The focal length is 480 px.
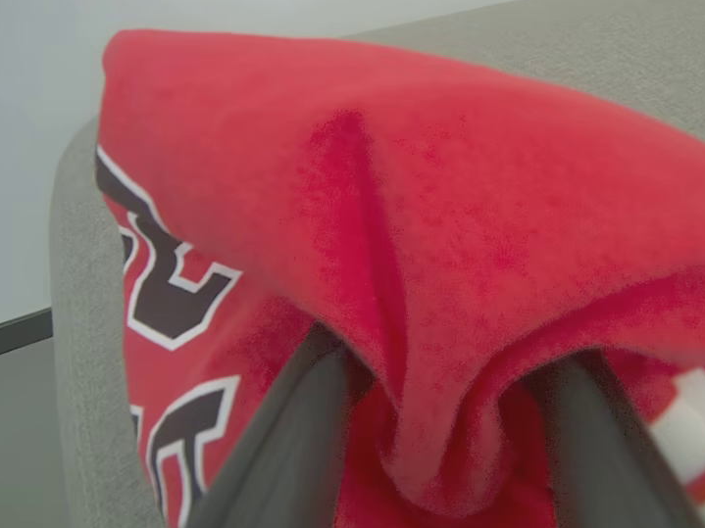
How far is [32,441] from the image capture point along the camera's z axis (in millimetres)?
557

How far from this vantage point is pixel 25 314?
24.95 inches

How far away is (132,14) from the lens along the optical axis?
1.323 ft

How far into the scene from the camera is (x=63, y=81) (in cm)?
43.5

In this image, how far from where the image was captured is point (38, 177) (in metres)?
0.51

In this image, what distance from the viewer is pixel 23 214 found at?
0.53 meters
